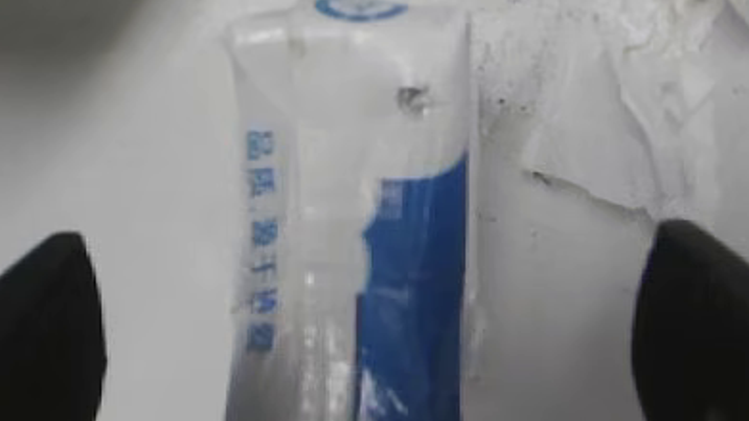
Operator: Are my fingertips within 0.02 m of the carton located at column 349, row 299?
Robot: Yes.
